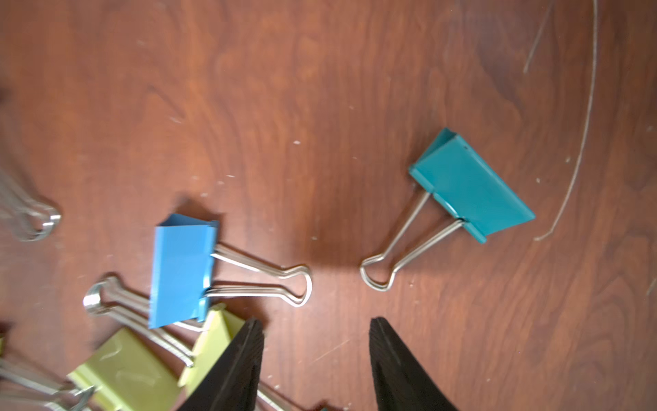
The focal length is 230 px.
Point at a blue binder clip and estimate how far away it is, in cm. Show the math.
Position in the image: (452, 174)
Edges: (370, 286), (492, 170)
Span in pixels = √((492 − 370)² + (286 − 170)²) = 168 px
Actual span ≈ 7.8 cm
Distance = focal length × actual span ÷ span in pixels = 230 × 7.8 ÷ 168 = 10.7 cm
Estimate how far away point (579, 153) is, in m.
0.116
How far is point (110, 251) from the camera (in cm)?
12.6
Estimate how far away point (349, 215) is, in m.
0.121
